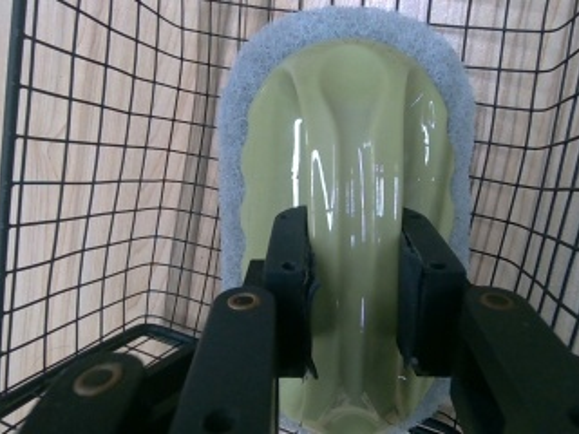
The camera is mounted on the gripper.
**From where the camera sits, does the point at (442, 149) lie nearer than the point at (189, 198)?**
Yep

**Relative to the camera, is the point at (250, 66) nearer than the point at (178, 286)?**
Yep

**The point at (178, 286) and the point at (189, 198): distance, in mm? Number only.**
42

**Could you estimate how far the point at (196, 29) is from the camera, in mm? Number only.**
173

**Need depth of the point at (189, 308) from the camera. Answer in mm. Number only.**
185

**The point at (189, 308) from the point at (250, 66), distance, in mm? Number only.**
117

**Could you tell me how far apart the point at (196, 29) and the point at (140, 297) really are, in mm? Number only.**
126

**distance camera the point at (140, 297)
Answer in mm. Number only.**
192

